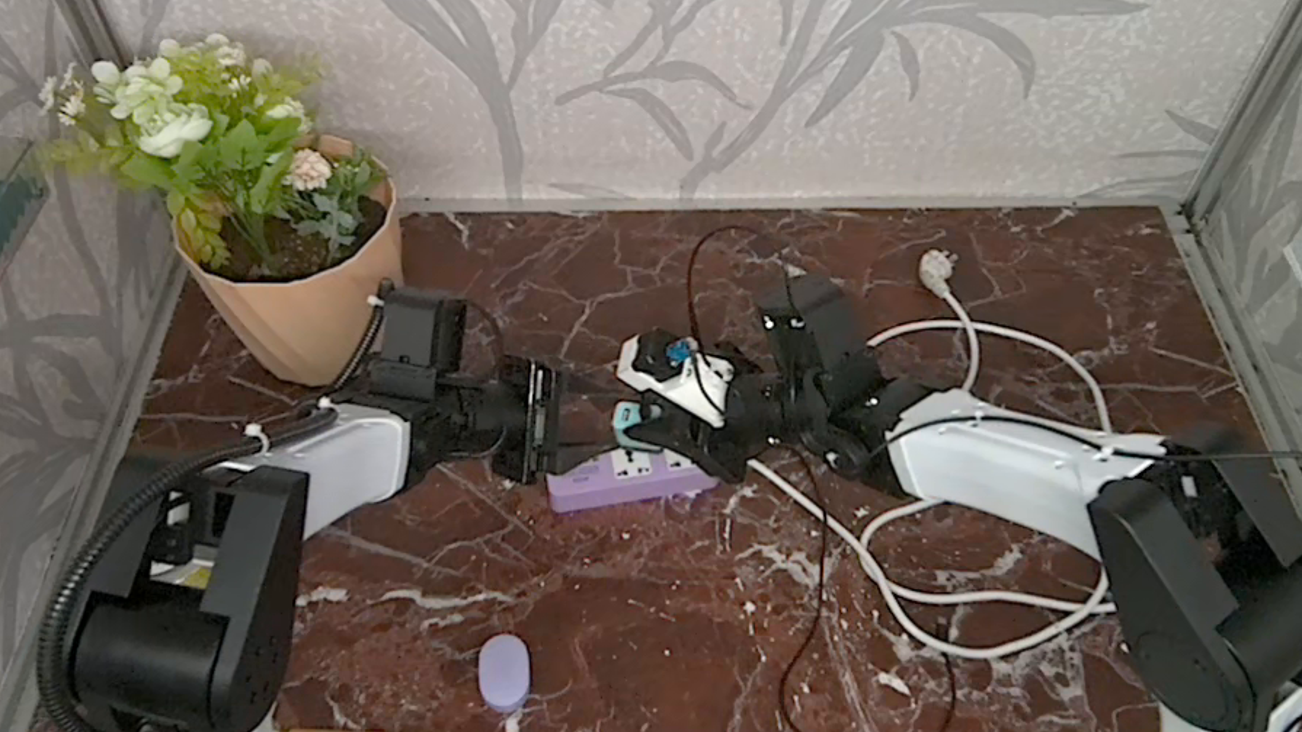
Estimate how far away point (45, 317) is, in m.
1.01
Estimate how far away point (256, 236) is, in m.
0.97
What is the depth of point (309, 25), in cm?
108.5
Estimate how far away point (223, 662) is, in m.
0.49
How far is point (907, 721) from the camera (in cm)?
86.7
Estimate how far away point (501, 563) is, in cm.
95.3
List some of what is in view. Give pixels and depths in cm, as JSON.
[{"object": "artificial white flower plant", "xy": [220, 131], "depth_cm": 88.7}]
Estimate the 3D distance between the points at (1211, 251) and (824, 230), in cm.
45.7
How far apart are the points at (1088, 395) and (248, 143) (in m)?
0.81
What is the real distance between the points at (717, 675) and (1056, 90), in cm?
71.9
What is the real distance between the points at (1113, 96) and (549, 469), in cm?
74.9
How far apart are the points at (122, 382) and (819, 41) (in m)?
0.82
